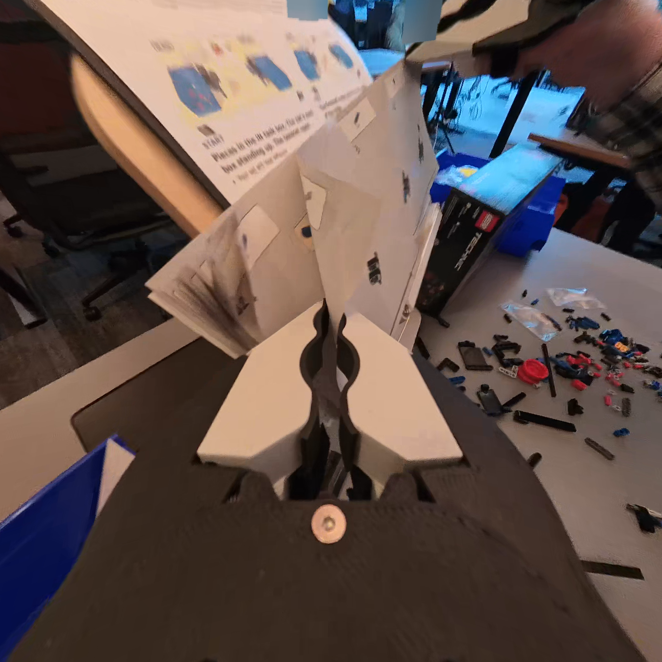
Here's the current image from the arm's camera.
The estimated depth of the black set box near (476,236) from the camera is 0.35m.
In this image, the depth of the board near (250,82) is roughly 0.18m.
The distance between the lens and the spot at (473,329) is 0.46m.
